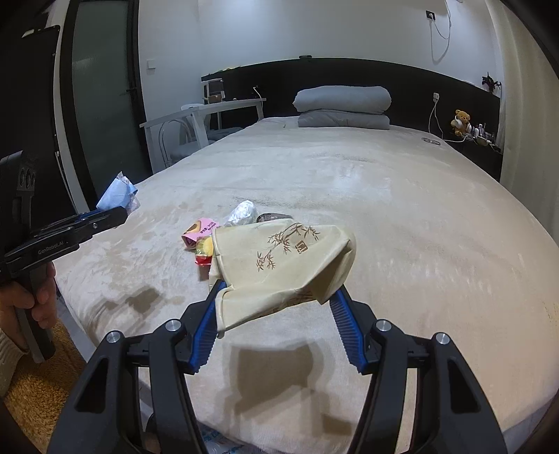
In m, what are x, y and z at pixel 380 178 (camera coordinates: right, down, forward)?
(0.257, -0.130, 0.474)

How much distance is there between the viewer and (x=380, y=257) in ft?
0.909

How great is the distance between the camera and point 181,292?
0.265 meters

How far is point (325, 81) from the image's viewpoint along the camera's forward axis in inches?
58.52

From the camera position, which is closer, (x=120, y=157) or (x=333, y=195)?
(x=333, y=195)

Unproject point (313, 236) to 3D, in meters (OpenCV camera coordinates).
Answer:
(0.020, 0.003, 0.113)

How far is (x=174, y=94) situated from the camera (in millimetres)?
1511

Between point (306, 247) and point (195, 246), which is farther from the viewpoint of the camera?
point (195, 246)

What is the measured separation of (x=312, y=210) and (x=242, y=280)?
28.4 centimetres

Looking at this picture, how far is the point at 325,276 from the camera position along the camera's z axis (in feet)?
0.336

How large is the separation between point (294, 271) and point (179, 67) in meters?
2.263

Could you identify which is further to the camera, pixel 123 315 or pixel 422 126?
pixel 422 126

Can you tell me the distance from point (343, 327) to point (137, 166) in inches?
70.20

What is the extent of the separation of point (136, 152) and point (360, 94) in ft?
5.528

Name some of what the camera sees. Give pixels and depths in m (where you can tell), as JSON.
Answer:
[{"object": "yellow-and-red wrapper", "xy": [204, 253], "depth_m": 0.276}, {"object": "crumpled cream paper bag", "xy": [279, 265], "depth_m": 0.107}, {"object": "pink wrapper", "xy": [197, 232], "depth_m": 0.327}, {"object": "dark wrapper", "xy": [270, 217]}]

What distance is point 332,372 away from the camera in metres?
0.167

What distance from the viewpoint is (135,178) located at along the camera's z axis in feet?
4.501

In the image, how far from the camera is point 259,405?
15.0 cm
